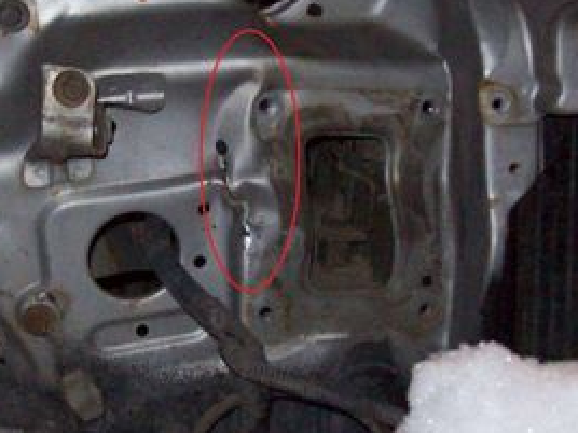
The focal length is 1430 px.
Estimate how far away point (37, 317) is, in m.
0.883
